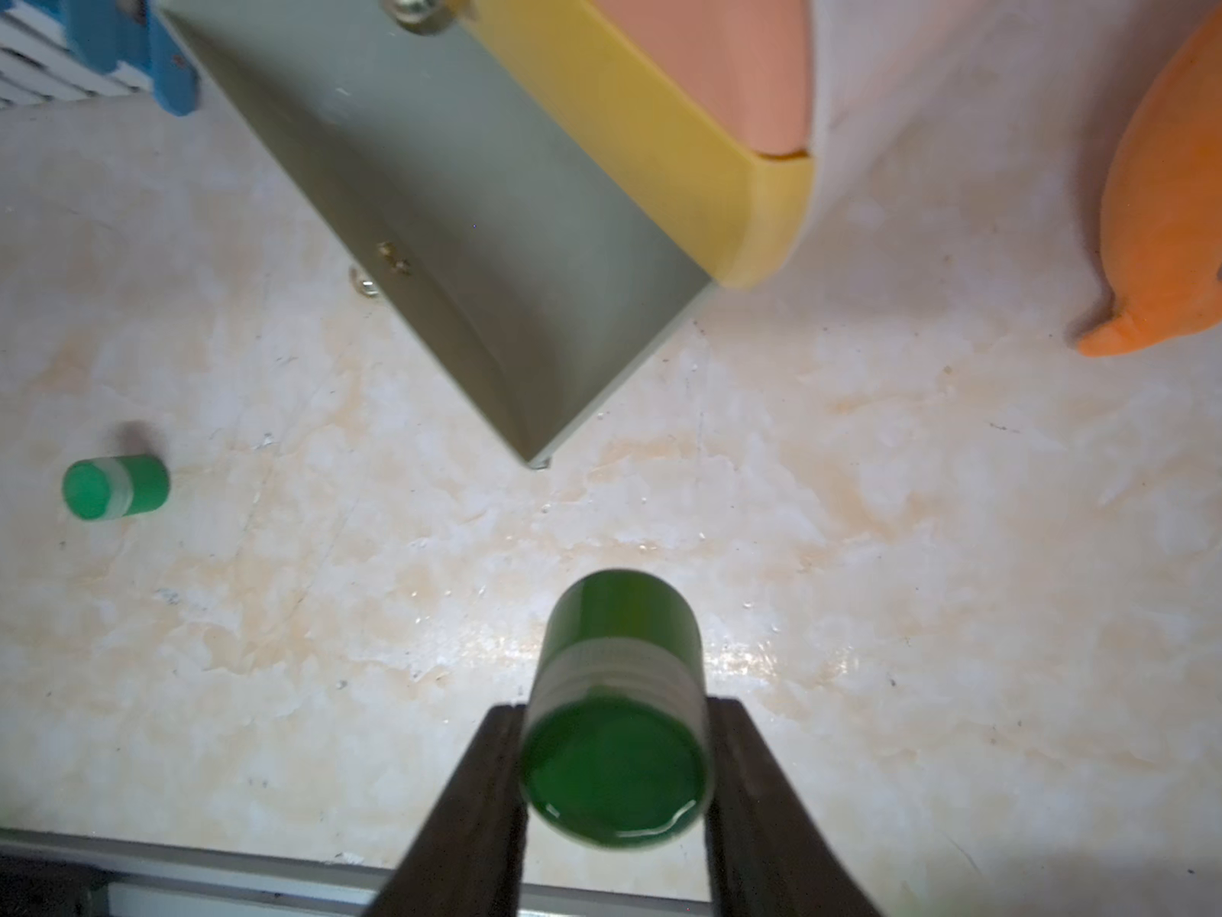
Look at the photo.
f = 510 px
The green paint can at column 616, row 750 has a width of 29 mm.
